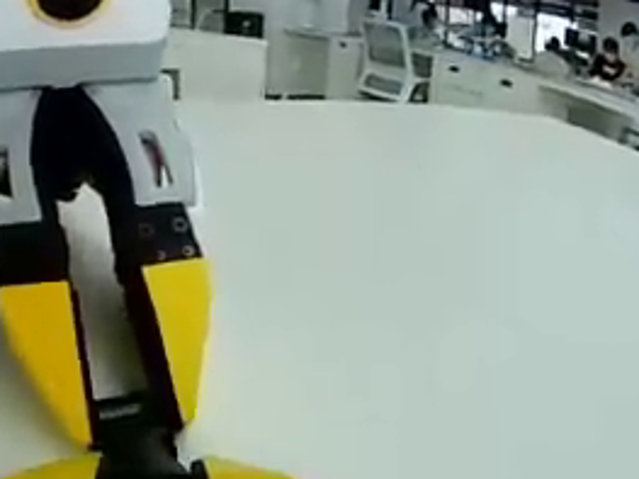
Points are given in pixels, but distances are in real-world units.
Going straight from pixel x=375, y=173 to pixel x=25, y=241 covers 33.1 centimetres.
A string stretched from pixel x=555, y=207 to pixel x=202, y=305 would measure 38.5 centimetres.
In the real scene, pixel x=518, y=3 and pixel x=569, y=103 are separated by 307.0 centimetres, point to point.
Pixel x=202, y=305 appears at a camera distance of 15.1 centimetres.
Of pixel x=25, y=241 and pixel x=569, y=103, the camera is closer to pixel x=25, y=241.
